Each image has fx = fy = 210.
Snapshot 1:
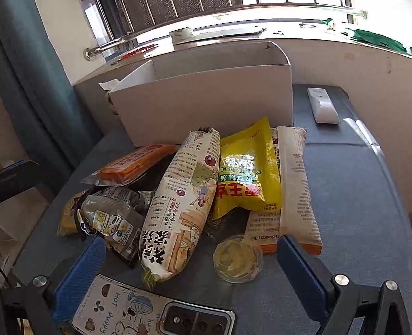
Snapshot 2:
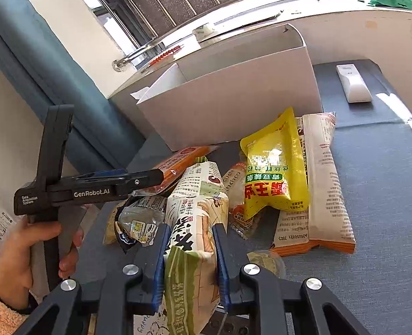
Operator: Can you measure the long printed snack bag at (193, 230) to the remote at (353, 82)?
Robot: 336 mm.
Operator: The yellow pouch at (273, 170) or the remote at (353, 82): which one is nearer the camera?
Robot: The yellow pouch.
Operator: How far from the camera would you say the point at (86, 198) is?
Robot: 162 mm.
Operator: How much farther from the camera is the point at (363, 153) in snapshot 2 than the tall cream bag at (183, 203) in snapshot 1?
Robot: 27 mm.
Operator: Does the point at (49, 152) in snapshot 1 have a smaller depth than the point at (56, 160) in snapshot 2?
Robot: Nope.
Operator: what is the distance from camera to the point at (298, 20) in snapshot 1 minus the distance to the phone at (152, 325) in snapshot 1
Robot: 595 mm.
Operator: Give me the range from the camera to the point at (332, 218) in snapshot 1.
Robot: 193 mm.
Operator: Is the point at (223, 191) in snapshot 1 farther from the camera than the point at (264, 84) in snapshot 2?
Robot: Nope.
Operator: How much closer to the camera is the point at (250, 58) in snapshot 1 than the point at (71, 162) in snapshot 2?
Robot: 493 mm.
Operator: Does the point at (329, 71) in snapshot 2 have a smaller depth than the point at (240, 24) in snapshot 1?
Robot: Yep.
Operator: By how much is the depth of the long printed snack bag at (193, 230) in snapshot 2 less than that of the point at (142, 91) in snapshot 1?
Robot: 194 mm.
